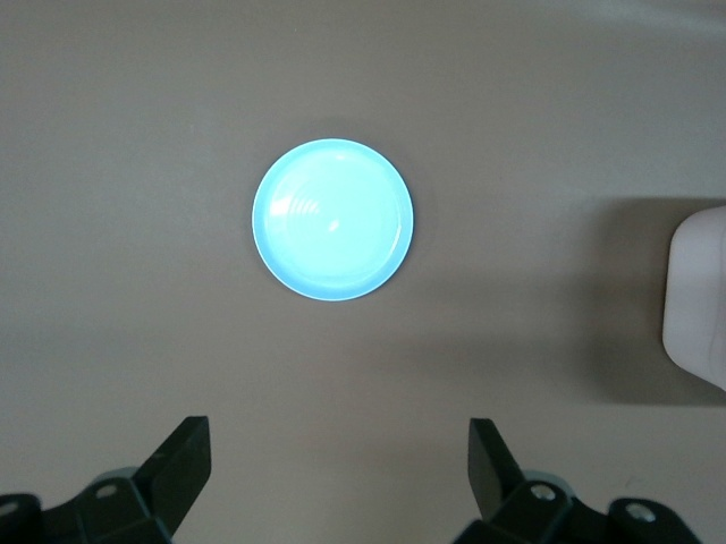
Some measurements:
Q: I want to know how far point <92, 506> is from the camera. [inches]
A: 3.9 in
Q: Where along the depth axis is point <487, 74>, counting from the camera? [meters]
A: 0.510 m
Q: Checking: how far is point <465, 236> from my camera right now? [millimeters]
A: 527 mm
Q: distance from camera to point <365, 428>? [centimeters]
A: 54.6 cm
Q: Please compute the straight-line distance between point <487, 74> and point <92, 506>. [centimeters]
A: 54.2 cm
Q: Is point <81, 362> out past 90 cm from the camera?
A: no
